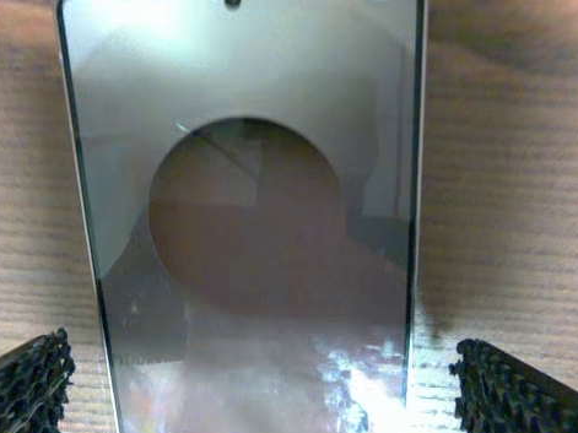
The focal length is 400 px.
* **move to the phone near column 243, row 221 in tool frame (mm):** 6 left / 29 up / 17 forward
